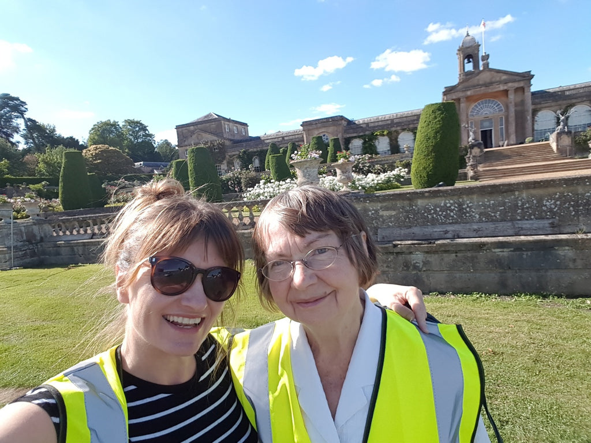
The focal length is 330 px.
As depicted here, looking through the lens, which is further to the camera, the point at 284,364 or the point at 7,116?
the point at 7,116

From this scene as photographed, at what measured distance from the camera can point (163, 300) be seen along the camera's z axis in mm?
1268

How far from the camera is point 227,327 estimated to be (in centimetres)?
198

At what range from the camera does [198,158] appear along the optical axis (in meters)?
18.2

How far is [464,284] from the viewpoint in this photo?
4.93 metres

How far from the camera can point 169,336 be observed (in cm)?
126

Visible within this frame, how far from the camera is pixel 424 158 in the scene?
43.5ft

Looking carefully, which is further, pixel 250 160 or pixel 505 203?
pixel 250 160

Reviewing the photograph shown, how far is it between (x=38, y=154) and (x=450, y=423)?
56.7m

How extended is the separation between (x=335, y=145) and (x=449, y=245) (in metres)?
25.5

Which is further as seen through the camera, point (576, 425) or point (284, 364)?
point (576, 425)

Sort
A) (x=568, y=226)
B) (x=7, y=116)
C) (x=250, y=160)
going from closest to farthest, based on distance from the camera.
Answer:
(x=568, y=226) → (x=250, y=160) → (x=7, y=116)

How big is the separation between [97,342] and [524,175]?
800 inches

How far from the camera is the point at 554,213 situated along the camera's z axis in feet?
17.6

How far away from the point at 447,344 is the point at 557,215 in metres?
5.50

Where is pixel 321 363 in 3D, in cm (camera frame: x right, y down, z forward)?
(11, 62, 142)

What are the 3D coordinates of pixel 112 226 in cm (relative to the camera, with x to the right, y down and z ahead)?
(-96, 3, 171)

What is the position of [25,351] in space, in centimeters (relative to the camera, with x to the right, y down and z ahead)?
(-324, 156, 393)

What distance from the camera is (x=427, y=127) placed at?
1376 cm

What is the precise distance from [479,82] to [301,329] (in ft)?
111

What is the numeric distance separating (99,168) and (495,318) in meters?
45.7

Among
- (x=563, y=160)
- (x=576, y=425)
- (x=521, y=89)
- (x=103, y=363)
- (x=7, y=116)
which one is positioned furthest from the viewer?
(x=7, y=116)

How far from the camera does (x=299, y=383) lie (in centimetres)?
132
